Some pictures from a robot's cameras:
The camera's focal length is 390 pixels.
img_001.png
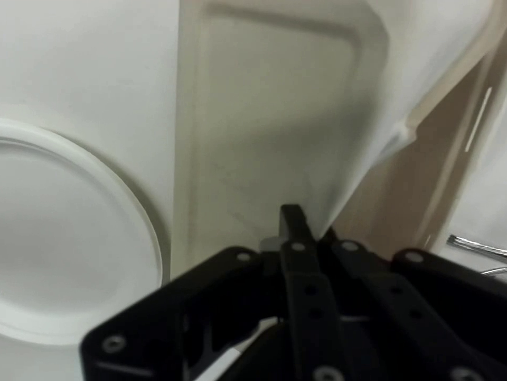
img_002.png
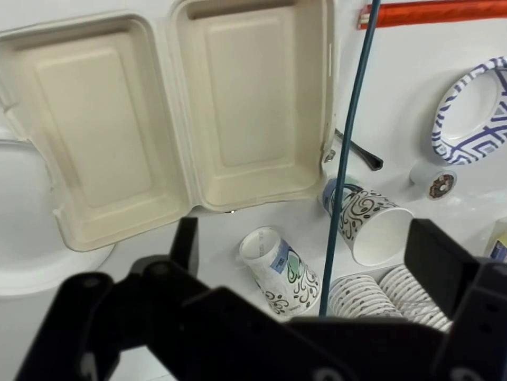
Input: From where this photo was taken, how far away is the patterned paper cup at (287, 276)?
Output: Depth: 52.9cm.
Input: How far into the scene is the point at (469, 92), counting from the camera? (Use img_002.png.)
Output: The point at (469, 92) sits about 54.8cm away.
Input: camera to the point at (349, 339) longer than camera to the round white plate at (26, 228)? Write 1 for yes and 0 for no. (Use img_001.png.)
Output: 0
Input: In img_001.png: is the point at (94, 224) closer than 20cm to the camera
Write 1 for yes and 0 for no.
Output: 0
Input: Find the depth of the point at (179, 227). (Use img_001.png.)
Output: About 20.2cm.
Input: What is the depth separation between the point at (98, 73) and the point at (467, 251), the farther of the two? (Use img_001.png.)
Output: by 5.9cm
